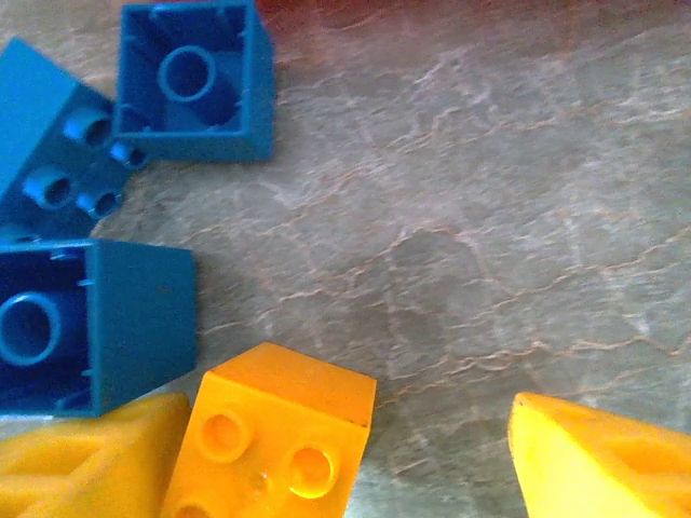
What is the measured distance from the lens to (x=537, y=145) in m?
0.109

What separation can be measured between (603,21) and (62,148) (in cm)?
13.7

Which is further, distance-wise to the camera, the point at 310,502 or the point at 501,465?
the point at 501,465

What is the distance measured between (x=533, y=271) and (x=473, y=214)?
0.070 feet

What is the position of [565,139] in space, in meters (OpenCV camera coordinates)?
(0.056, -0.030, 0.109)

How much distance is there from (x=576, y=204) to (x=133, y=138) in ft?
0.358

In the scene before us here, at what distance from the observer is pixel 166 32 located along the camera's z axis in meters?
0.101

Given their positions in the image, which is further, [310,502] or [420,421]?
[420,421]

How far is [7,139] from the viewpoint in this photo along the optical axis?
0.296 ft

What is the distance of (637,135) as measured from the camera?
10.7cm

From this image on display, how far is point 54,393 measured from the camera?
0.081 metres

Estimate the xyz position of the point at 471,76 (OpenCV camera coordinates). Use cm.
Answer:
(3.2, -4.8, 11.2)

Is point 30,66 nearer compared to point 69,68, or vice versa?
point 30,66

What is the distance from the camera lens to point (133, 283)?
3.42 inches

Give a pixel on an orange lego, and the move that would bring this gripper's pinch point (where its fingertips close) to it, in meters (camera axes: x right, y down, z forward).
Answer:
(270, 437), offset (-0.014, -0.003, -0.019)

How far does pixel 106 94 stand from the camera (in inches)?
4.82

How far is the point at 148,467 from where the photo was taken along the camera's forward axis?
0.259 feet

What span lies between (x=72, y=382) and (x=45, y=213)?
4.2 cm
